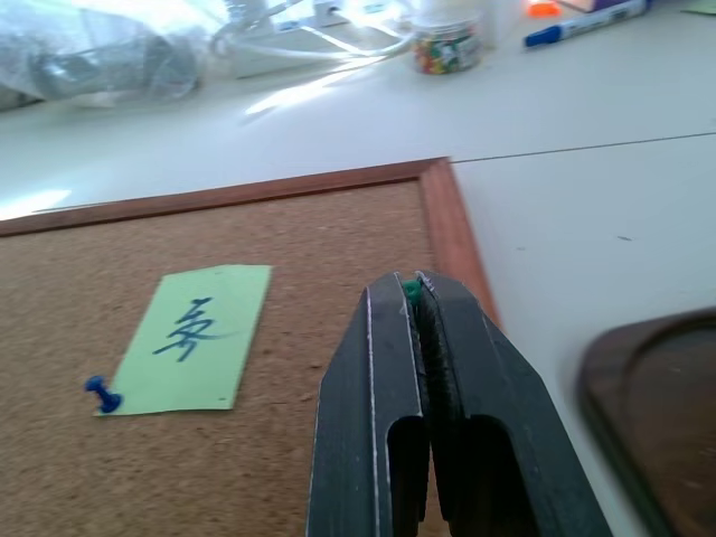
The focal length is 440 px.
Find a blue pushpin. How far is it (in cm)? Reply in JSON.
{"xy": [95, 385], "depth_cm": 14.8}
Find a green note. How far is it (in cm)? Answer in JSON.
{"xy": [185, 358], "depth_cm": 16.5}
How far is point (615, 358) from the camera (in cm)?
13.8
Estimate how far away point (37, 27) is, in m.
0.433
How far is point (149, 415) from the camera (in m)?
0.149
